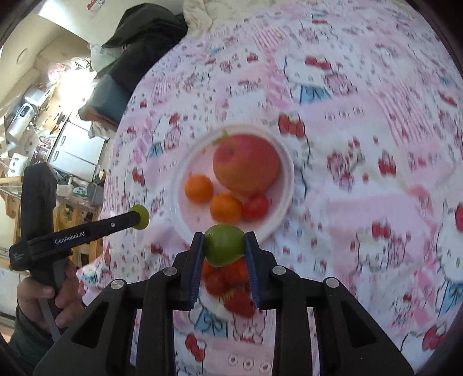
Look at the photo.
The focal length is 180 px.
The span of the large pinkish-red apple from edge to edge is 8.1 cm.
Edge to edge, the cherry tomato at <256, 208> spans 3.6 cm.
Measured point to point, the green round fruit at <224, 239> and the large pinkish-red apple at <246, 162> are 9.7 cm apart.
